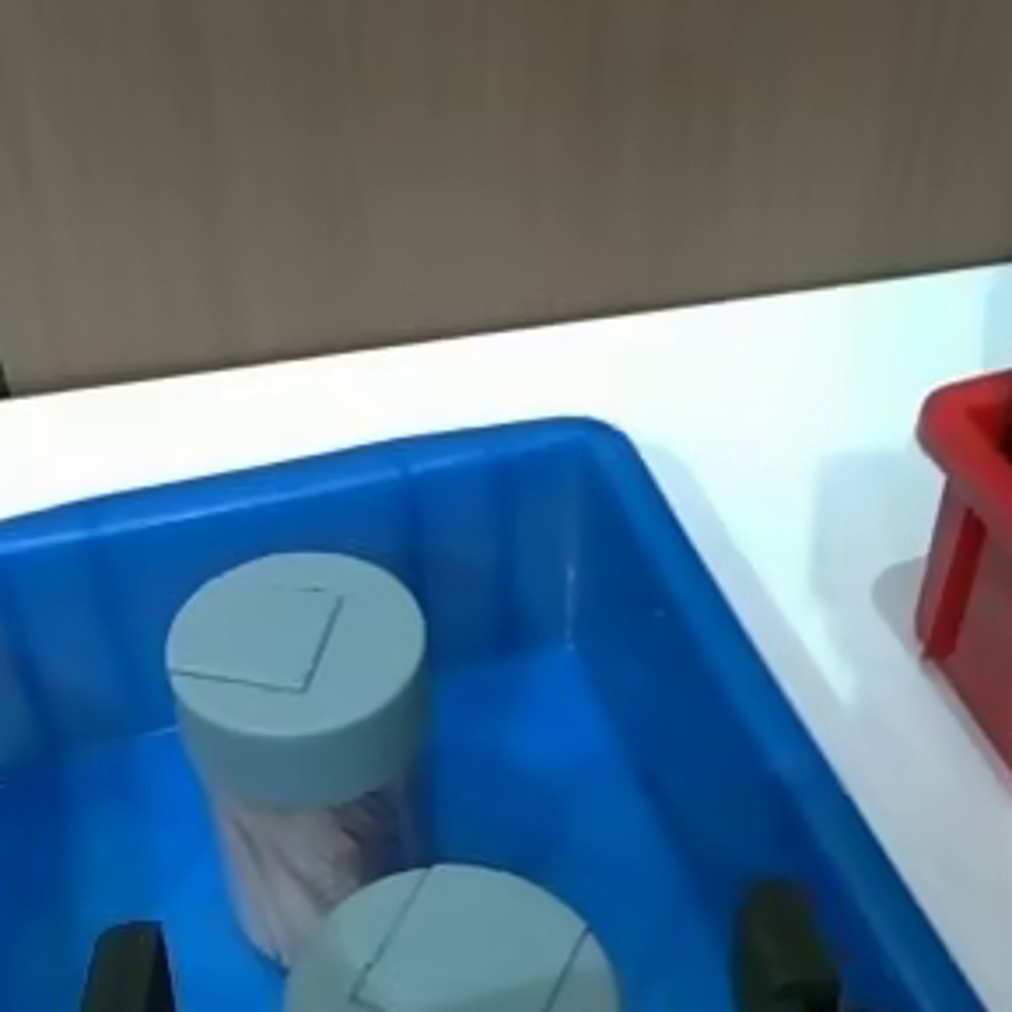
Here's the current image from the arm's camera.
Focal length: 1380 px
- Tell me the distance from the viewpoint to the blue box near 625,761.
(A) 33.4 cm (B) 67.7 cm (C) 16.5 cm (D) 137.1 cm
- A
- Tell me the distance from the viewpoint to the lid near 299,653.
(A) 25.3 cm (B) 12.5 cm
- A
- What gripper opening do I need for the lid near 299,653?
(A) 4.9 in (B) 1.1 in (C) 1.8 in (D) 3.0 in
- C
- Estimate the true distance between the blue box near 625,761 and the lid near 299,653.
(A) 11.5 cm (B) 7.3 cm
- A
